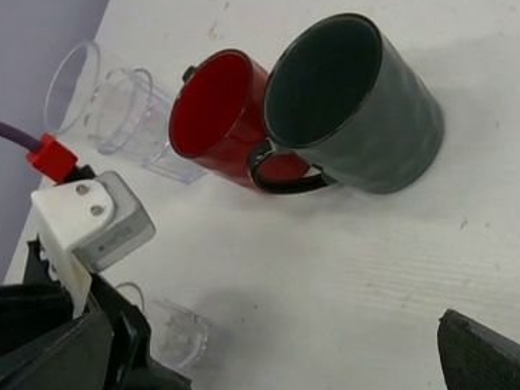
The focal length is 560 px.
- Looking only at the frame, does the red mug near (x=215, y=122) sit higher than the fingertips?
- Yes.
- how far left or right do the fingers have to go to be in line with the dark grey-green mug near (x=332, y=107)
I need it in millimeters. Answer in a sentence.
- The off-center distance of the dark grey-green mug near (x=332, y=107) from the gripper centerline is 40 mm right.
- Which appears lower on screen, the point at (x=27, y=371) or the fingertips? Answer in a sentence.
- In the photo, the point at (x=27, y=371) appears lower than the fingertips.
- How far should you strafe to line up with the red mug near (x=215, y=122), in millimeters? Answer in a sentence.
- To line the gripper up with the red mug near (x=215, y=122), it needs to move 49 mm left.
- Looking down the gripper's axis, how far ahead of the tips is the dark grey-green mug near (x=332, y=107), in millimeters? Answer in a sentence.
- Measured along the approach axis, the fingertips are short of the dark grey-green mug near (x=332, y=107) by 240 mm.
